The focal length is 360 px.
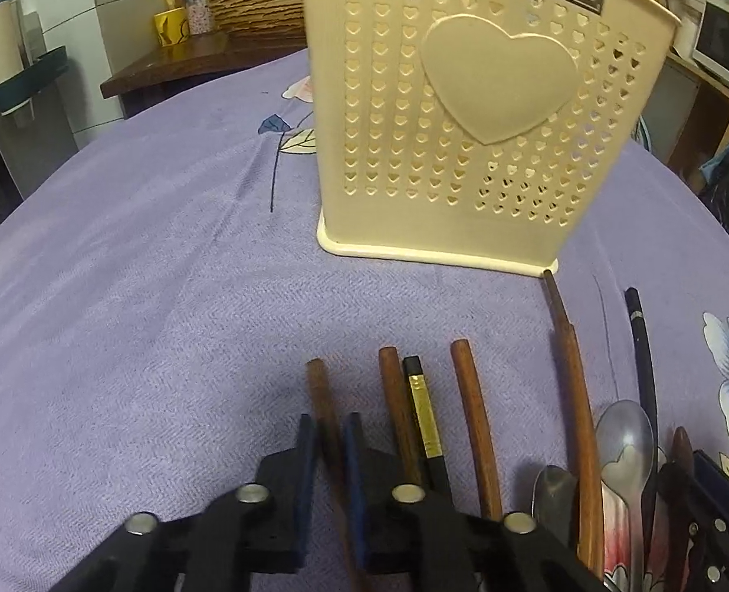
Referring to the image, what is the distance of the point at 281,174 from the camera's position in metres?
0.219

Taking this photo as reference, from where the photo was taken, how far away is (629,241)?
216 mm

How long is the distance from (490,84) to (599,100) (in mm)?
46

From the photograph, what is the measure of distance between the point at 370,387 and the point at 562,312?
0.104 meters

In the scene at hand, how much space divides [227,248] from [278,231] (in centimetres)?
2.8

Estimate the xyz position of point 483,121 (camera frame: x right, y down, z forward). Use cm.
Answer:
(4.5, -6.5, 11.9)

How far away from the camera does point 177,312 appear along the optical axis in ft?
0.492

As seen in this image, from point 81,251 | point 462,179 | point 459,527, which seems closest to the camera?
point 459,527

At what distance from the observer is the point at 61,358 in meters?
0.129

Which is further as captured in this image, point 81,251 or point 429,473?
point 81,251

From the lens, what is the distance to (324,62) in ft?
0.346

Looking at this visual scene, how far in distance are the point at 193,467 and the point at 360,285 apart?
0.106 m

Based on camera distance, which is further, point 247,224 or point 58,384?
point 247,224

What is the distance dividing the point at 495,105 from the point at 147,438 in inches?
7.09

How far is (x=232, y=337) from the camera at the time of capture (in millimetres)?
145

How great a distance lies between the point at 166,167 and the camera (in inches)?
8.88

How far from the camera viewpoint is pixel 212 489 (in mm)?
105

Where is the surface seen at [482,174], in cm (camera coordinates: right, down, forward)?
(4.9, -5.1, 13.9)

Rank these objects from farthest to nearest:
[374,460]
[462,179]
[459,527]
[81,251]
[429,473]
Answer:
[81,251], [462,179], [429,473], [374,460], [459,527]

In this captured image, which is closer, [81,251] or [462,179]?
[462,179]

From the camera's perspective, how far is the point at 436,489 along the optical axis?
4.32 inches

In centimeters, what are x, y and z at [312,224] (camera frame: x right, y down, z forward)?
(-2.7, -3.9, 19.1)

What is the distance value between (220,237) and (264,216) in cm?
2.7
